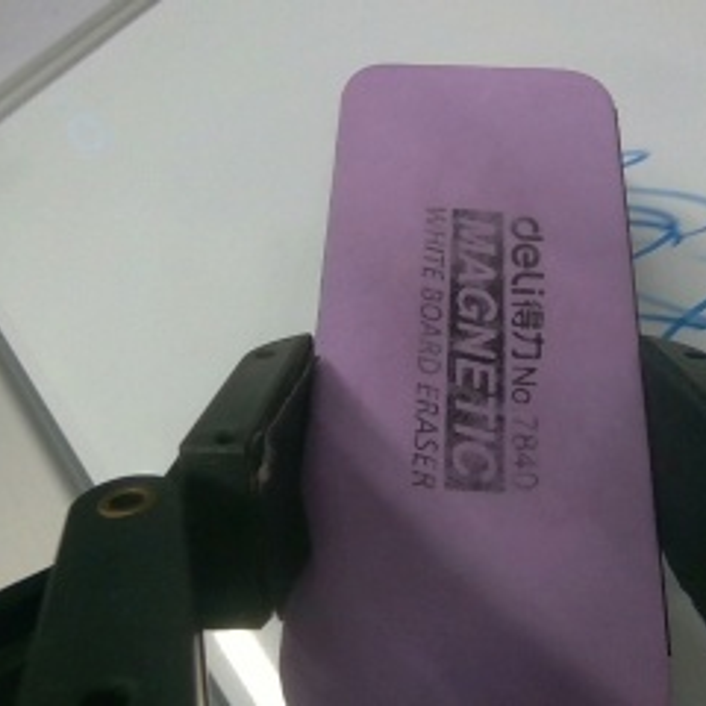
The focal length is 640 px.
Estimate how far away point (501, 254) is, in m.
0.10
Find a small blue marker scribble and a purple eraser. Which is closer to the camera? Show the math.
Small blue marker scribble: at (675, 216), depth ≈ 15.5 cm
Purple eraser: at (475, 598), depth ≈ 8.0 cm
Compare the depths: 8.0 < 15.5
Closer: purple eraser
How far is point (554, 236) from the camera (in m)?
0.10
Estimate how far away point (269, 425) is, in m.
0.07
